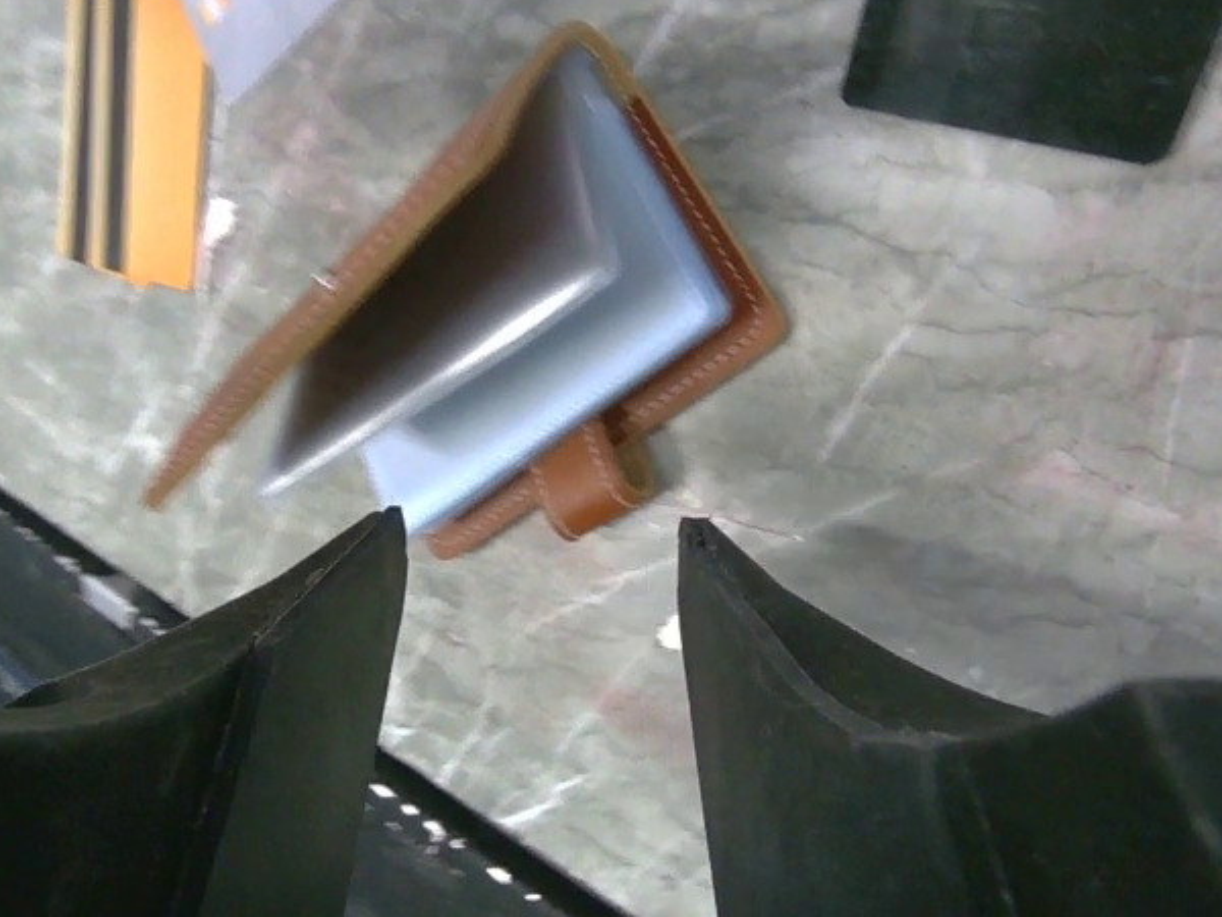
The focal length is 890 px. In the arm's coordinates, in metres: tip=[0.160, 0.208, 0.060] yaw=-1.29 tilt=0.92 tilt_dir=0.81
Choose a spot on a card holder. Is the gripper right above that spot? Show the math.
Card holder: pixel (587, 479)
Where the gripper would land: (657, 494)
Offset right in the image ≈ -0.012 m
Offset up in the image ≈ 0.002 m
Image right, in the arm's axes = (cos(yaw), sin(yaw)) = (cos(-1.29), sin(-1.29)) = (0.277, -0.961)
Image up, in the arm's axes = (-sin(yaw), cos(yaw)) = (0.961, 0.277)
Move = offset right × image right + offset up × image up = -0.012 × (0.277, -0.961) + 0.002 × (0.961, 0.277) = (-0.001, 0.012) m
Target = tip + move = (0.160, 0.208) + (-0.001, 0.012) = (0.159, 0.220) m
Distance to move = √((-0.001)² + 0.012²) = 0.012 m
Lined up (within 0.02 m)? 0.012 < 0.02, so yes
